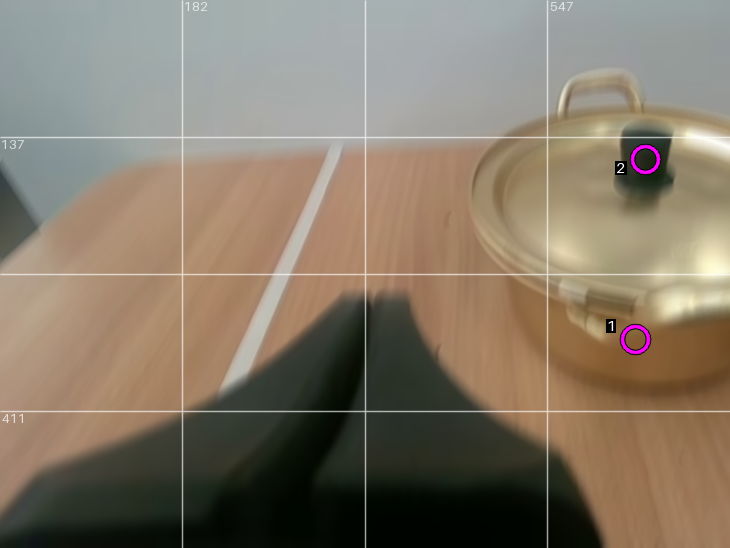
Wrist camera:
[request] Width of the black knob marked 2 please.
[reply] 21 mm
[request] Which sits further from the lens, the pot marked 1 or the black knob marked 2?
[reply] the black knob
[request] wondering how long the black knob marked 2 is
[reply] 33 mm
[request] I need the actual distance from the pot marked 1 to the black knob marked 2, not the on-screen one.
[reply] 88 mm
